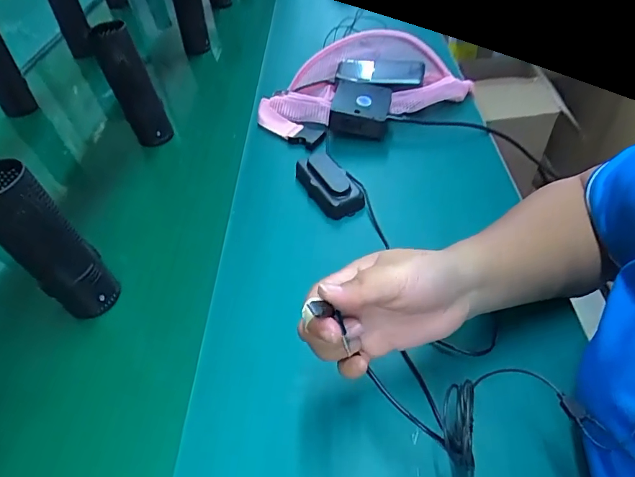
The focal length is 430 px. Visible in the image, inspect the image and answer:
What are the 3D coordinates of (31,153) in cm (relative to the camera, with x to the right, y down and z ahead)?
(-53.2, -15.9, 80.2)

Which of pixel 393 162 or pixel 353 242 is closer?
pixel 353 242

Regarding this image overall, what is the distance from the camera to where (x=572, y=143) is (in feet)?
3.374

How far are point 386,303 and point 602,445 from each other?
0.153 meters

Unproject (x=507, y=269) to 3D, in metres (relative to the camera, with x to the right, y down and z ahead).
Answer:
(0.149, 0.025, 0.338)

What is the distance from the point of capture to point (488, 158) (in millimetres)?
652

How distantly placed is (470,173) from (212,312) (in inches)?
17.52

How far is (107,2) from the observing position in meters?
1.063

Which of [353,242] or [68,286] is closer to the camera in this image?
[68,286]

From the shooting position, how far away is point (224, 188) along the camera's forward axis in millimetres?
778

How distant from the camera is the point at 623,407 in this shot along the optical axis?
25.8cm

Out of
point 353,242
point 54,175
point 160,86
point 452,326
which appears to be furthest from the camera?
point 160,86

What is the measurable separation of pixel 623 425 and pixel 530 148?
84.3cm

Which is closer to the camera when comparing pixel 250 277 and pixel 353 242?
pixel 353 242

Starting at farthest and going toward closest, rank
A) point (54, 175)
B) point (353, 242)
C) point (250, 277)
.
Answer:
point (54, 175) > point (250, 277) > point (353, 242)

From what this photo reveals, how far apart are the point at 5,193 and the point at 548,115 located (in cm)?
98.7

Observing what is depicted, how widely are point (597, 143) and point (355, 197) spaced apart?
890 millimetres

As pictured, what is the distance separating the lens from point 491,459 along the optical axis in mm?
312

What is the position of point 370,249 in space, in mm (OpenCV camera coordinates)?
(68, 14, 556)

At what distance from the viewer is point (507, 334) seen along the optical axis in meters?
0.377

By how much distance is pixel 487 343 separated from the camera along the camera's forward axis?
1.226 feet

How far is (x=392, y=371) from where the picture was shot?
0.369 metres

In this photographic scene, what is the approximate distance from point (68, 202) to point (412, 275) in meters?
0.841
